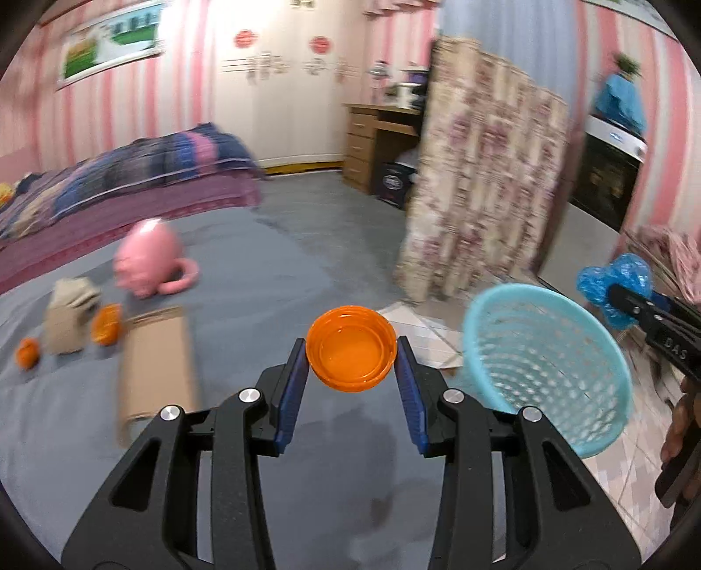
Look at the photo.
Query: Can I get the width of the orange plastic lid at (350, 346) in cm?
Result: 3.8
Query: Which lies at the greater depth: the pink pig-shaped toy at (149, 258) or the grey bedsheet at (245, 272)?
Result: grey bedsheet
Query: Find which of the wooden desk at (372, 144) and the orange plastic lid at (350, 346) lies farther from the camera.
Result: wooden desk
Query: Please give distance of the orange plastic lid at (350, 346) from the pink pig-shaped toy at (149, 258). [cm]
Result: 25.6
